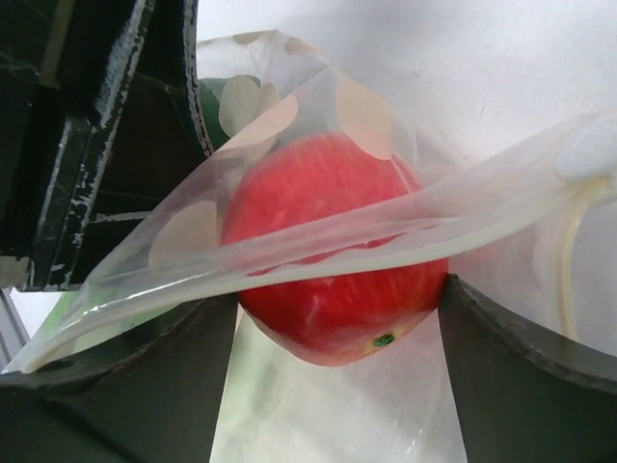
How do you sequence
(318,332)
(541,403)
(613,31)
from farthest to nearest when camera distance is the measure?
(613,31)
(318,332)
(541,403)

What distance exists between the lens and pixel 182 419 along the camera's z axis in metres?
0.097

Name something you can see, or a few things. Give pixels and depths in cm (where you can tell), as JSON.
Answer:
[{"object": "apple", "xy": [338, 280], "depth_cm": 11.4}, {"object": "white zip slider", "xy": [608, 154]}]

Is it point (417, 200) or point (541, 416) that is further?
point (417, 200)

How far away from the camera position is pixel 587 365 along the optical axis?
67 millimetres

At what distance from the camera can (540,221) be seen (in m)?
0.141

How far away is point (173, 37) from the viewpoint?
0.108 m

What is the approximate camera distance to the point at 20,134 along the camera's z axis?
0.312ft

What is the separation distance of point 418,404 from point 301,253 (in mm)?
84

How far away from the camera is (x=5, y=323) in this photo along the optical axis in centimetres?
47.4

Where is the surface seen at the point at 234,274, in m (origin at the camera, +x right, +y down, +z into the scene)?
(-0.021, 0.012, 0.118)

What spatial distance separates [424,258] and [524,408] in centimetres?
5.1

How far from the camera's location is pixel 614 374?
59 mm

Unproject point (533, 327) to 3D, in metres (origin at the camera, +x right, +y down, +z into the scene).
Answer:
(0.051, 0.022, 0.091)

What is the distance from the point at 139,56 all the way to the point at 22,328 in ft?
1.431

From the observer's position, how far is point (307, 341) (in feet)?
0.399

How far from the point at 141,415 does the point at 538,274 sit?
0.127 m

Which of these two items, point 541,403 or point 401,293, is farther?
point 401,293
